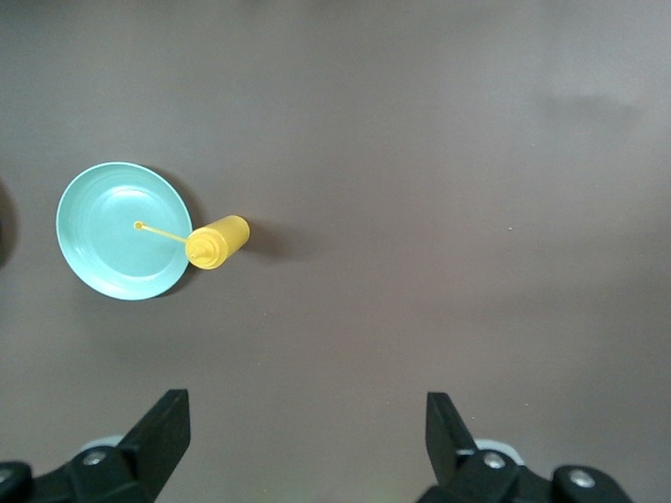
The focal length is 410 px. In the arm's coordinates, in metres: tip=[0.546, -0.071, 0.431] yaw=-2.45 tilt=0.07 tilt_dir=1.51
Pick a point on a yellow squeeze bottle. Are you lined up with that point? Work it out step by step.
Yellow squeeze bottle: pixel (215, 241)
Spot straight below the gripper: (341, 244)
Gap right in the picture ≈ -0.136 m
Gap up in the picture ≈ 0.026 m
Picture right, in the arm's axes = (cos(yaw), sin(yaw)) = (cos(-2.45), sin(-2.45)) = (-0.770, -0.638)
Picture up, in the arm's axes = (-sin(yaw), cos(yaw)) = (0.638, -0.770)
Move = gap right × picture right + gap up × picture up = -0.136 × (-0.770, -0.638) + 0.026 × (0.638, -0.770) = (0.121, 0.067) m
Target = tip + move = (0.546, -0.071) + (0.121, 0.067) = (0.667, -0.004) m
Length of the move = √(0.121² + 0.067²) = 0.138 m
Lined up (within 0.02 m)? 0.138 ≥ 0.02, so no
